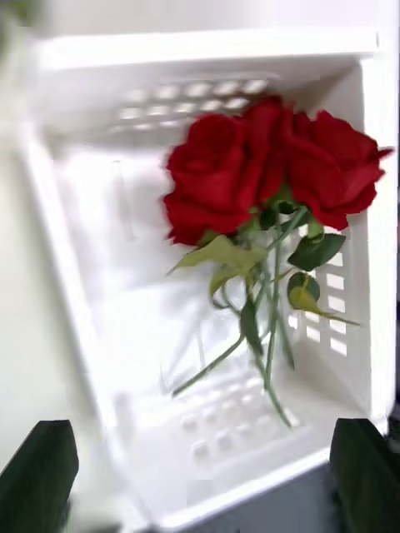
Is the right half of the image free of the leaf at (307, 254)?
no

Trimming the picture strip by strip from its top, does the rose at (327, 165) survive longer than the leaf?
no

